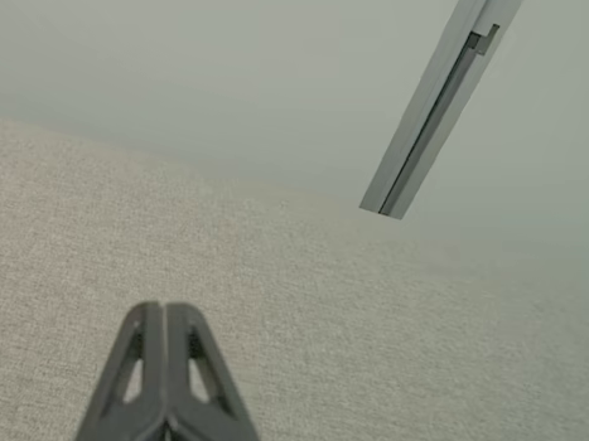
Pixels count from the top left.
the point at (281, 68) observed depth - 724 millimeters
far object the point at (294, 402) vs the point at (8, 400) - The point at (294, 402)
far object the point at (319, 246) vs the point at (298, 295) - The point at (319, 246)
nearer item, the point at (193, 124) vs the point at (265, 282) - The point at (265, 282)
Euclidean the point at (193, 124)–the point at (265, 282) - 438 millimeters
dist the point at (8, 400) to the point at (298, 295) - 167 millimeters
